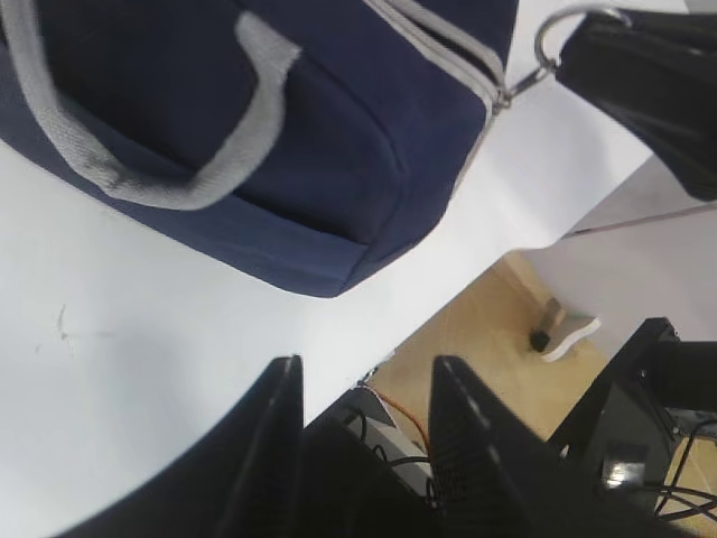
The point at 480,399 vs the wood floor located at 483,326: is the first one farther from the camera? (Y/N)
N

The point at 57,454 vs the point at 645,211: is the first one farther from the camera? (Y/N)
N

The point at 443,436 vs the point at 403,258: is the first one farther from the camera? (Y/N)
N

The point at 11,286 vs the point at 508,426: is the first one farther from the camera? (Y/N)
Y

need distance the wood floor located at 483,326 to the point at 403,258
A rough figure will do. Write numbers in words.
One hundred one centimetres

